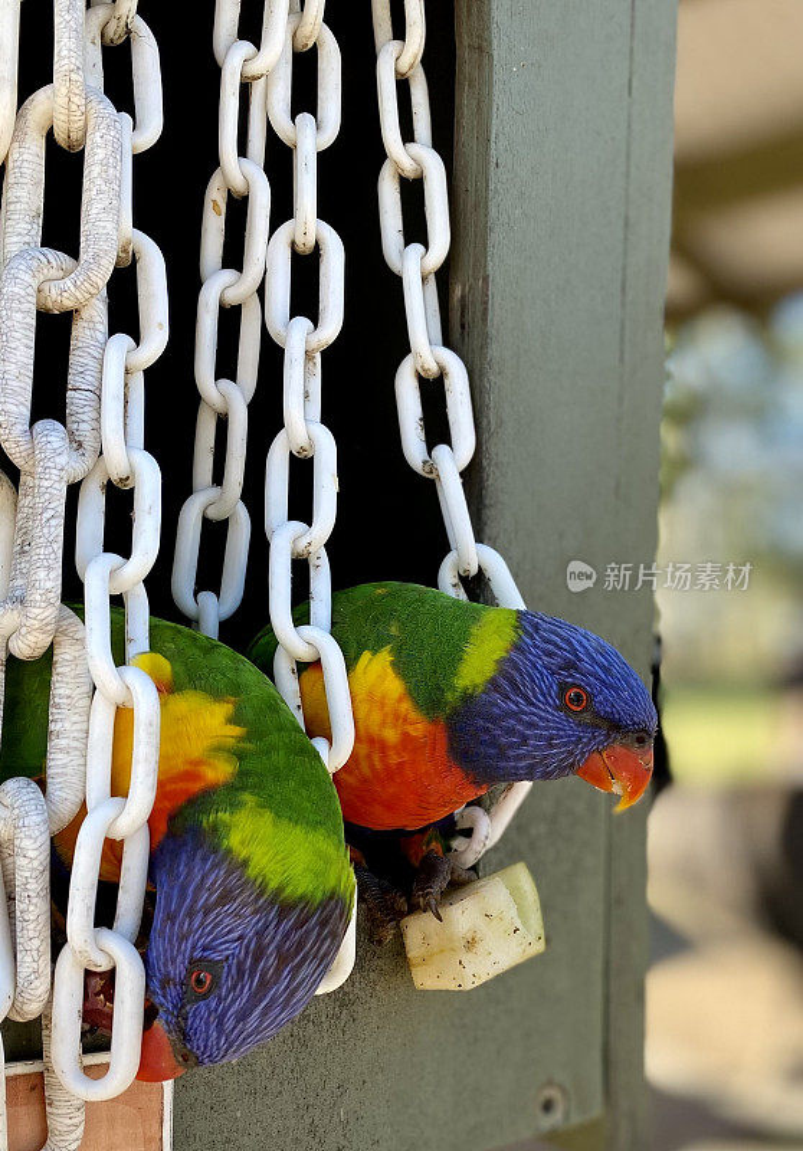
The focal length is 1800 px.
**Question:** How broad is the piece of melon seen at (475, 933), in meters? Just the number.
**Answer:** 0.025

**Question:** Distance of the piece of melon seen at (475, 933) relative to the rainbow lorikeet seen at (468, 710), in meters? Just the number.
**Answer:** 0.057

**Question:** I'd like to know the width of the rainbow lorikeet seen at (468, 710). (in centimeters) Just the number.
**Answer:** 7.9

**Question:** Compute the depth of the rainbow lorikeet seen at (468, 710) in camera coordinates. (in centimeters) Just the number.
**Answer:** 45.8

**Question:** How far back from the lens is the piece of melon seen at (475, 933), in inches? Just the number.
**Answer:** 18.1

